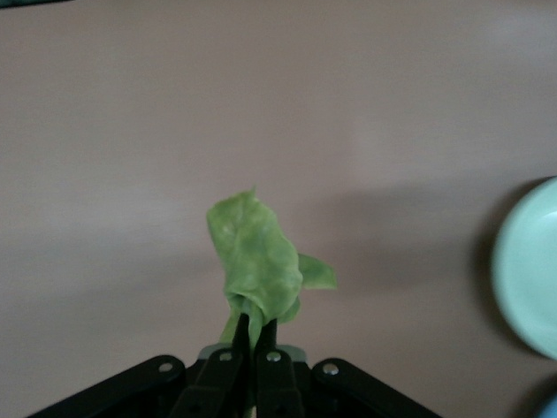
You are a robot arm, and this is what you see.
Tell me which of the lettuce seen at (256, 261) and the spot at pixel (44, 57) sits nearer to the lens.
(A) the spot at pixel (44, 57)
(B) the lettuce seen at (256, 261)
(B) the lettuce seen at (256, 261)
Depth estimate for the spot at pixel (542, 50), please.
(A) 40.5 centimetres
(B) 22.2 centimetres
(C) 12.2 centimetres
(A) 40.5 centimetres
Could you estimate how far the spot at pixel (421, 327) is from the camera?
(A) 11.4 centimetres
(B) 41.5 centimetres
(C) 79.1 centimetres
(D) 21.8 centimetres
(B) 41.5 centimetres
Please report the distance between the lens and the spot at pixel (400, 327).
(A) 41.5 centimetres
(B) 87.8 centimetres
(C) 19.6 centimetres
(A) 41.5 centimetres
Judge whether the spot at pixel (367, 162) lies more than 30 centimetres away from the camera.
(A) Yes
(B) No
(A) Yes
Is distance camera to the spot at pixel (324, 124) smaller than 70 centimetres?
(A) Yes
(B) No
(A) Yes
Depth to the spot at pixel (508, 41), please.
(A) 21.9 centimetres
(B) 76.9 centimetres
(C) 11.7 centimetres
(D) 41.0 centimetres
(D) 41.0 centimetres
